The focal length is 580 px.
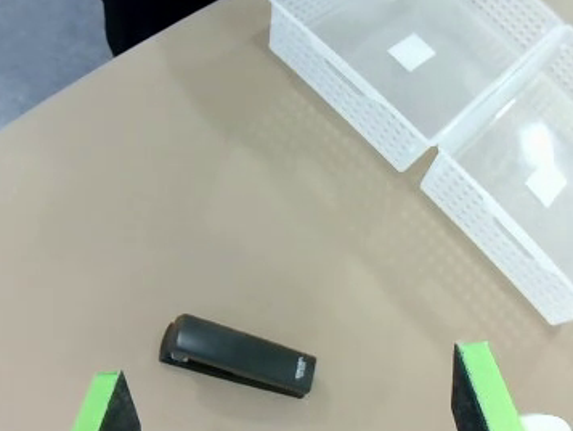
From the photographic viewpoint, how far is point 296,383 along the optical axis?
0.426 meters

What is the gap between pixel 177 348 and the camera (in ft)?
1.312

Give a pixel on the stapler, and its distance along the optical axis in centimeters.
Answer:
(238,357), 41.3 centimeters

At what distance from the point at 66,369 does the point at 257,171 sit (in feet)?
0.798

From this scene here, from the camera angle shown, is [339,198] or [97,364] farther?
[339,198]

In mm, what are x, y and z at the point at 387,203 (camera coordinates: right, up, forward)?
(96, 11, 549)

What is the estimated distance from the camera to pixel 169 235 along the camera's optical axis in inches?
19.35

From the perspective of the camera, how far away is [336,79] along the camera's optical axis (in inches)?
21.13

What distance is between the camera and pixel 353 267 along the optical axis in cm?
51.4

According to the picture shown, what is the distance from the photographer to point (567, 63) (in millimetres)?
636

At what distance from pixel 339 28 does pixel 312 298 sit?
311 mm

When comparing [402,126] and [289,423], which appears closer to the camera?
[289,423]

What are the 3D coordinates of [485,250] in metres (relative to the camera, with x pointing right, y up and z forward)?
(0.192, -0.033, 0.540)

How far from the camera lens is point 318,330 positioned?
48.4 cm

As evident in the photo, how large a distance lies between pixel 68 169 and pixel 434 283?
349 millimetres

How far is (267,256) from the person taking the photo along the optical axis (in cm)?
50.2

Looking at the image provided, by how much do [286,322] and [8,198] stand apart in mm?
266

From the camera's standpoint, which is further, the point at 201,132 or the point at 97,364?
the point at 201,132
